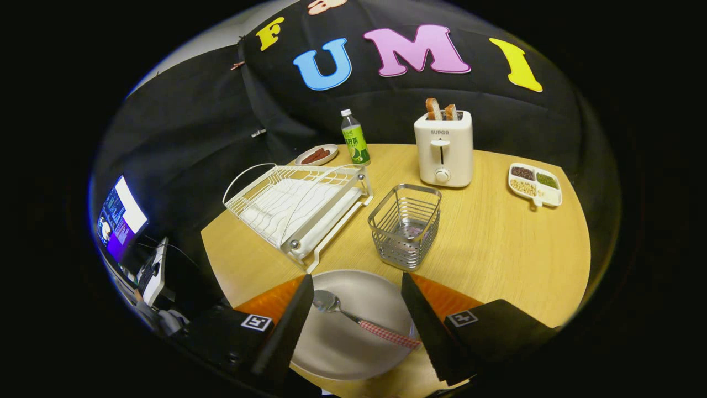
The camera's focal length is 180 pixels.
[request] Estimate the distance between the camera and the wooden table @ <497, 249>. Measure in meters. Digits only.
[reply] 0.208
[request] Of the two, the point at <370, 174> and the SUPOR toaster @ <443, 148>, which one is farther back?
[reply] point at <370, 174>
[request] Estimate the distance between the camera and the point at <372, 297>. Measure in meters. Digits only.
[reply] 0.217
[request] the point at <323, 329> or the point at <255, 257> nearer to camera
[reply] point at <323, 329>
